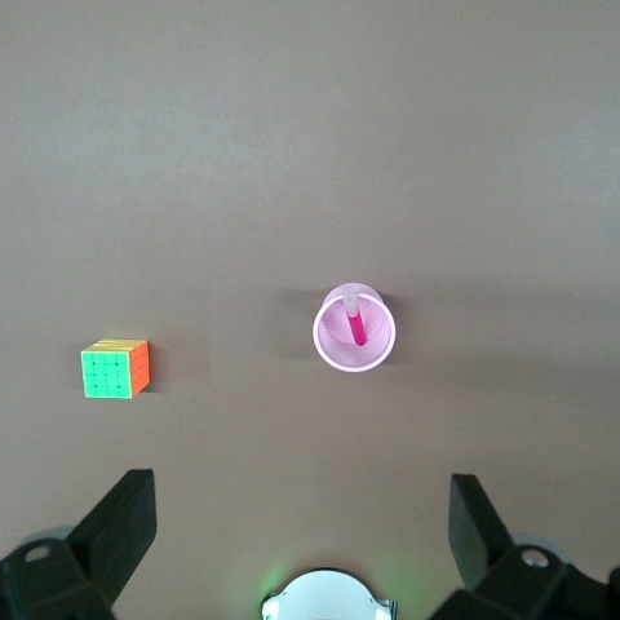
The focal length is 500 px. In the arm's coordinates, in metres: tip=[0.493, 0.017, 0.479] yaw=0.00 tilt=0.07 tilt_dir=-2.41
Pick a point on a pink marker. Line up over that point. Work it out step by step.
Pink marker: pixel (349, 297)
Going straight down, the gripper lands at: (346, 313)
Error right in the image ≈ 0.005 m
Error up in the image ≈ 0.025 m
Image right, in the arm's axes = (cos(yaw), sin(yaw)) = (cos(0.00), sin(0.00)) = (1.000, 0.000)
Image up, in the arm's axes = (-sin(yaw), cos(yaw)) = (0.000, 1.000)
Move = error right · image right + error up · image up = 0.005 · (1.000, 0.000) + 0.025 · (0.000, 1.000) = (0.005, 0.025) m
New position = tip + move = (0.493, 0.017) + (0.005, 0.025) = (0.498, 0.042) m
Length of the move = √(0.005² + 0.025²) = 0.025 m
Lined up before the move (within 0.02 m)? 0.025 ≥ 0.02, so no
